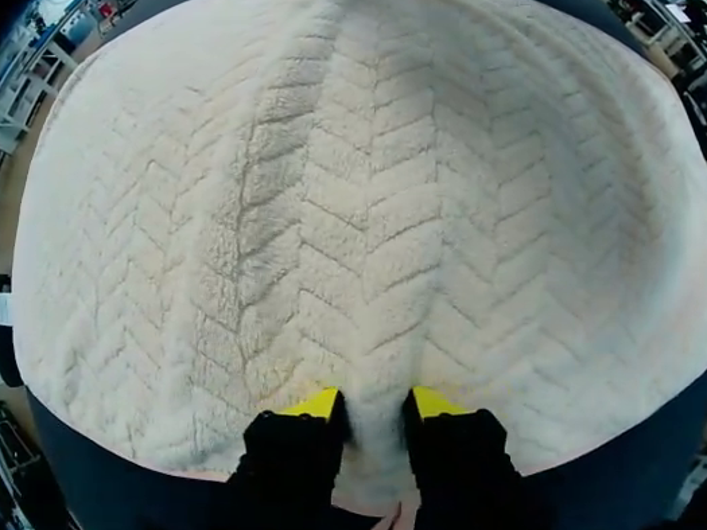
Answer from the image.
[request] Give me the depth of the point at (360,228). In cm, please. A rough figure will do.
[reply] 10 centimetres.
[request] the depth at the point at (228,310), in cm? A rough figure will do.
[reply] 10 centimetres.
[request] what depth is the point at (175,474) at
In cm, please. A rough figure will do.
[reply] 9 centimetres.
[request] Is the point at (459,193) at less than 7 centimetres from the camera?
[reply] No.
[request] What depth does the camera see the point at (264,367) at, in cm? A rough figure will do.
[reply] 10 centimetres.
